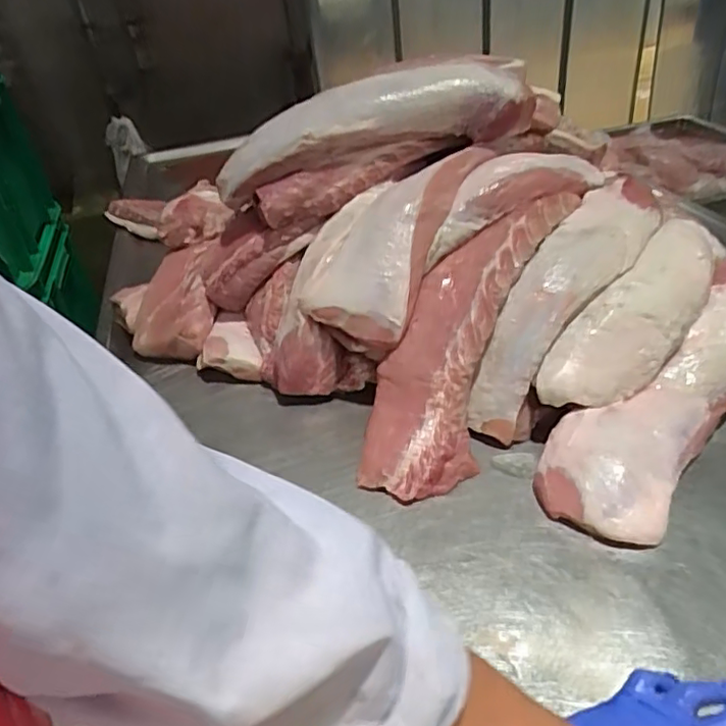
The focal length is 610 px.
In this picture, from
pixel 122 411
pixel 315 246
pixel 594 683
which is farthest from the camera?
pixel 315 246

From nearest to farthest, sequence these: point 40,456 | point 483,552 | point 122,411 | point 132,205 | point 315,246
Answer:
point 40,456, point 122,411, point 483,552, point 315,246, point 132,205

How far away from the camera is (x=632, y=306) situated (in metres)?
0.745

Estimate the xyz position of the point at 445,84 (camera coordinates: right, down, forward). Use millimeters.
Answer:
(117, -399, 864)

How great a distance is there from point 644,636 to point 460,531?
0.640 ft

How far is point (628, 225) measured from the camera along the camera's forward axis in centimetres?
81.0

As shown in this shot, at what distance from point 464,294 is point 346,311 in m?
0.152

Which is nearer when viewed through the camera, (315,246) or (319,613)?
(319,613)

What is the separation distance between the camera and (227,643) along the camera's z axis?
0.266m

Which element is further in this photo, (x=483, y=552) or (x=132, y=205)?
(x=132, y=205)

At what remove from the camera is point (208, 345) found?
90.8cm

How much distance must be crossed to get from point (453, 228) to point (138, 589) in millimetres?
665

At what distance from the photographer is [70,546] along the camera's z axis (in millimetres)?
239

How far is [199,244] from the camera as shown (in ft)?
3.312

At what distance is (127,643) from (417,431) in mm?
502

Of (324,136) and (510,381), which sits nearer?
(510,381)

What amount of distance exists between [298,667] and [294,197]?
69.9cm

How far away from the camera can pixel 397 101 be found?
84.8cm

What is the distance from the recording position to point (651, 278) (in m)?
0.773

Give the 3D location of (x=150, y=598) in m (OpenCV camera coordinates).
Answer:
(-0.085, 0.094, 0.249)

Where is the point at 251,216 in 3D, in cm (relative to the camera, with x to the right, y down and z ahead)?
(-17.2, -22.6, 93.9)

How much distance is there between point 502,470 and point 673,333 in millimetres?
272

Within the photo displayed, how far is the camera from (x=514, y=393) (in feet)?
2.433
